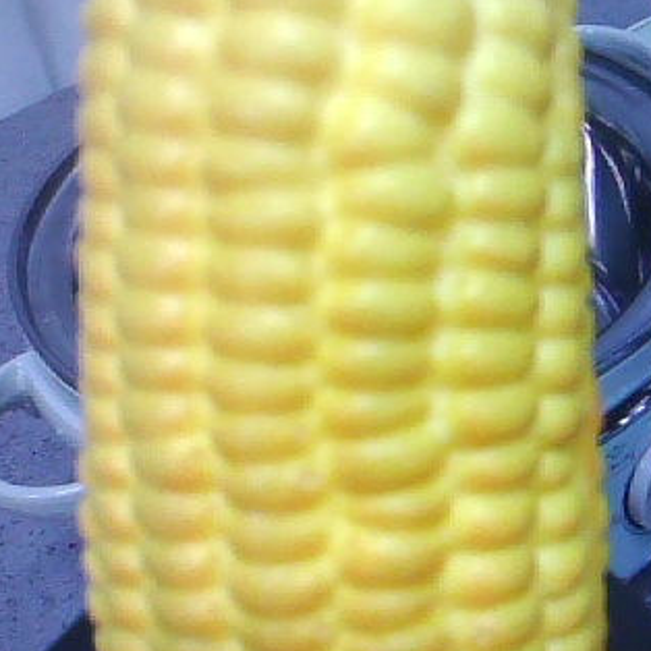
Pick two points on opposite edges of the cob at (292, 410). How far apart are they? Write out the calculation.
Physical span ≈ 4.3 cm
Opposite edges: (86, 410), (598, 410)
Span in the image = 598 − 86 = 512 px
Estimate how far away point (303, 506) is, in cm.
7.8
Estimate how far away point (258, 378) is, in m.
0.08
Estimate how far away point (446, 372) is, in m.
0.08
